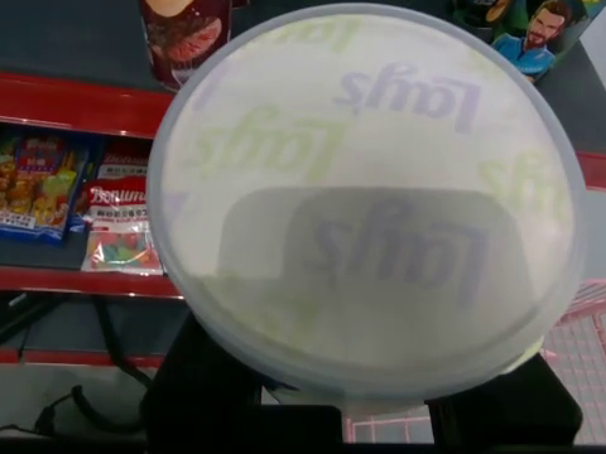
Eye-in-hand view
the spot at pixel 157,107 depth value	34 centimeters
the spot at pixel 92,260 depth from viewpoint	68 centimeters
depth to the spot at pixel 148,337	103 centimeters
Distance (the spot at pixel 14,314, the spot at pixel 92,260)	46 centimeters
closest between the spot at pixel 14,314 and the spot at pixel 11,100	the spot at pixel 11,100
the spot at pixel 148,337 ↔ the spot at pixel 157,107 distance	83 centimeters
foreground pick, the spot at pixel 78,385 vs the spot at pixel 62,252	the spot at pixel 62,252
